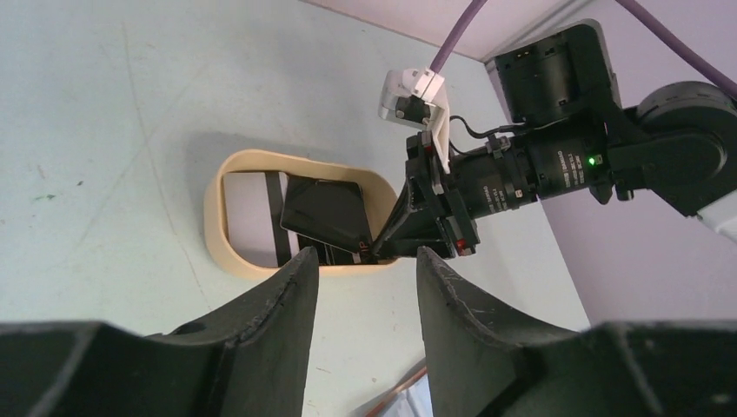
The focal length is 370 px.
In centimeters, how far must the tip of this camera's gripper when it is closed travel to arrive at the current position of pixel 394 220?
18.9

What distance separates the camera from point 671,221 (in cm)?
64.7

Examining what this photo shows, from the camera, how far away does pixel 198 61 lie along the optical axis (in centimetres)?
34.9

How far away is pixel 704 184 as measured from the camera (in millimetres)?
225

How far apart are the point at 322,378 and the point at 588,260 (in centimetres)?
64.6

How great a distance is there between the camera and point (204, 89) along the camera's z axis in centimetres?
34.2

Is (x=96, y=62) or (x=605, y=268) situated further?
(x=605, y=268)

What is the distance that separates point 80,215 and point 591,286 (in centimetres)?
82.8

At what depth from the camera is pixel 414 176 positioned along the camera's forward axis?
11.11 inches

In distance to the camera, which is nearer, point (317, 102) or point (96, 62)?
point (96, 62)

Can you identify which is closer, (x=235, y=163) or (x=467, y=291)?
(x=467, y=291)

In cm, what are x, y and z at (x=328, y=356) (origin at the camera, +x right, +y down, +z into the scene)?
(-3.8, 13.0, 33.1)

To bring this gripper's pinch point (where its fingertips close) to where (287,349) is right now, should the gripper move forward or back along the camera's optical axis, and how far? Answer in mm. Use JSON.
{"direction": "back", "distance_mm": 60}

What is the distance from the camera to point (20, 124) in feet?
0.805

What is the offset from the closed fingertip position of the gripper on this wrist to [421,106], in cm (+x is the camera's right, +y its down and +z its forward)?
(3.6, -8.9, 10.6)

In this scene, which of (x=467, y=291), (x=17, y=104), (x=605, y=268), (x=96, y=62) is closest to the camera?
(x=467, y=291)

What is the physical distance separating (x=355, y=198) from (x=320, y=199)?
0.140 feet

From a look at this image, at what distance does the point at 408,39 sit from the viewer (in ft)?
2.024

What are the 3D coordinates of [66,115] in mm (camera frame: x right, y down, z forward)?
(-217, -68, 264)

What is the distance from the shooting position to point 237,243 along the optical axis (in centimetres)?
30.1

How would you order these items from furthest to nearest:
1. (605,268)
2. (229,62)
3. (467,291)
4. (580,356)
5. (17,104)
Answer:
(605,268) → (229,62) → (17,104) → (467,291) → (580,356)

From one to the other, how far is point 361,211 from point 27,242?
0.255 meters

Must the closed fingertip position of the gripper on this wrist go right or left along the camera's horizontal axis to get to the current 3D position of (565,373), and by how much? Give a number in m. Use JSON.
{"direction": "right", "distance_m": 0.023}

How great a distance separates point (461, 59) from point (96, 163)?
64.5 centimetres

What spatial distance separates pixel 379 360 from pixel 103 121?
0.312m

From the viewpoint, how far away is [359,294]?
376 mm

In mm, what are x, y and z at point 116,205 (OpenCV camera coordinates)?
(-182, -3, 265)
